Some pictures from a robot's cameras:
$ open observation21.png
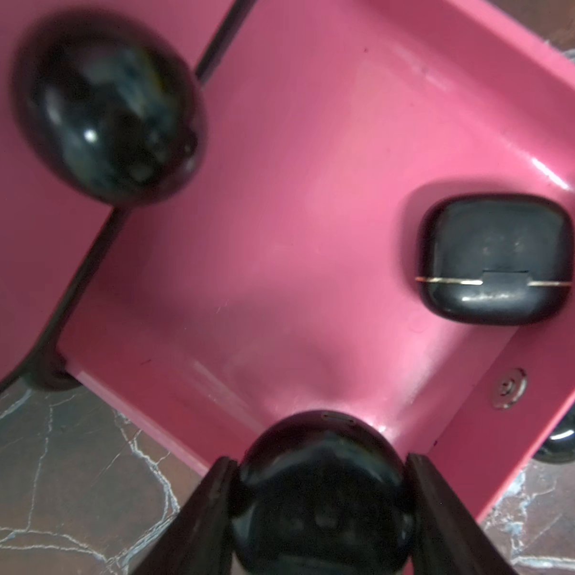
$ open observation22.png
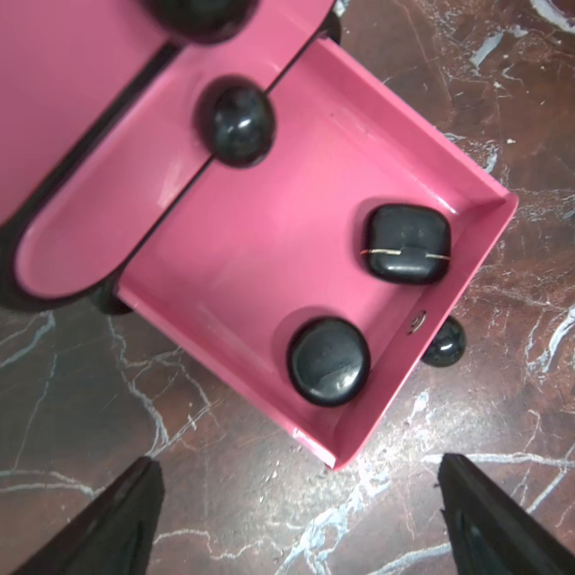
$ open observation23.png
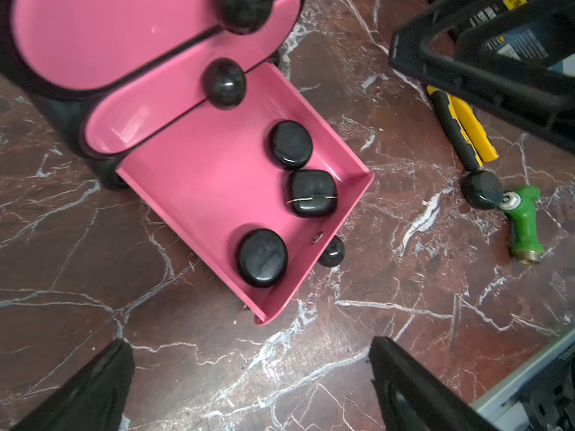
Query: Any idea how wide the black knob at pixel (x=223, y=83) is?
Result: 28 millimeters
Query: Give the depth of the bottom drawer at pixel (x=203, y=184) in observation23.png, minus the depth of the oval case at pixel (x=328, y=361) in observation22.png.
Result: 58 millimeters
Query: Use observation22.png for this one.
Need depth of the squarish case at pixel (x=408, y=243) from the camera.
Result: 183 millimeters
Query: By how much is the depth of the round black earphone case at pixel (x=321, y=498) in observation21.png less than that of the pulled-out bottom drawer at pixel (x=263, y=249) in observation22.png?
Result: 131 millimeters
